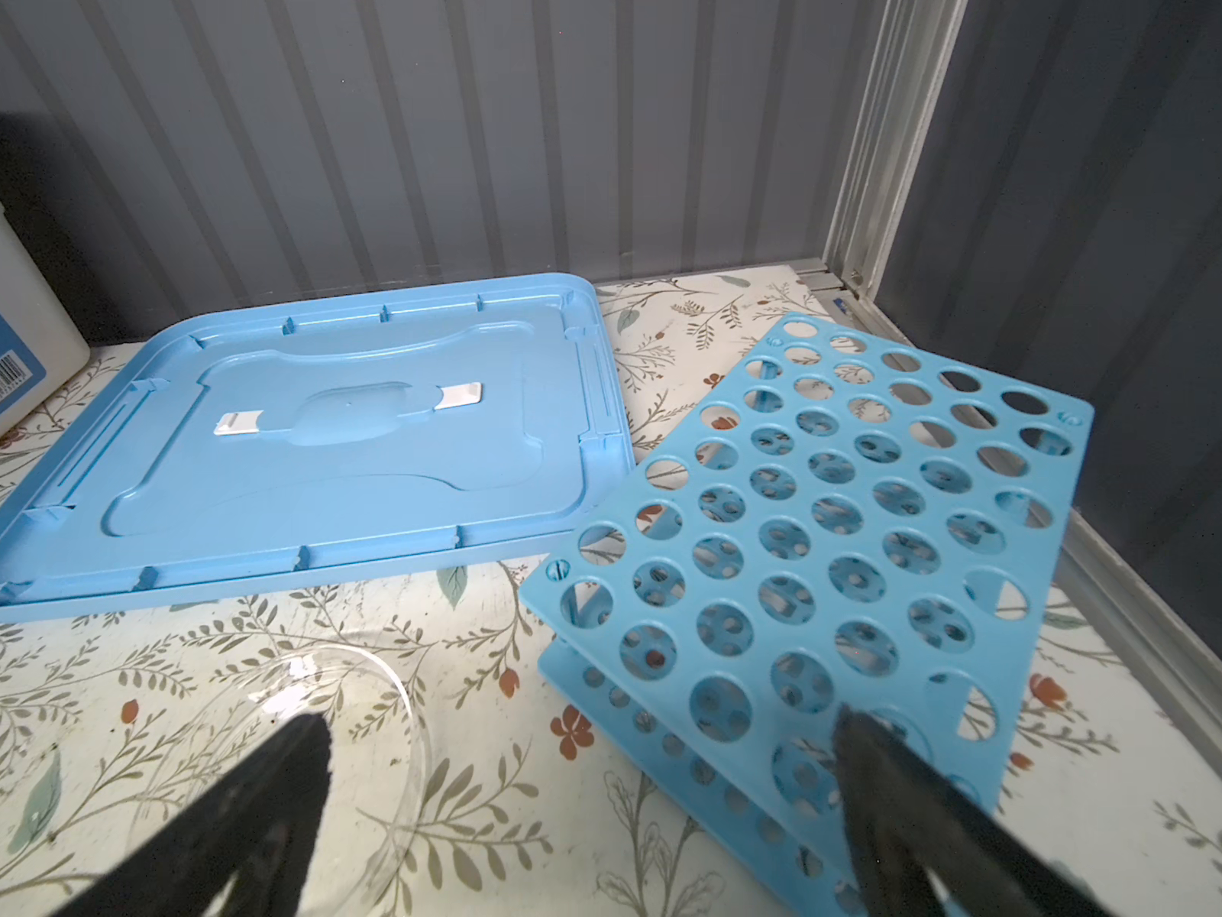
The sky-blue many-holed rack located at column 815, row 562, length end to end? Use cm.
Answer: 21.2 cm
What is the Euclidean distance between the sky-blue many-holed rack located at column 815, row 562 and the blue plastic lid located at column 372, row 434? Use cm.
Answer: 25.0 cm
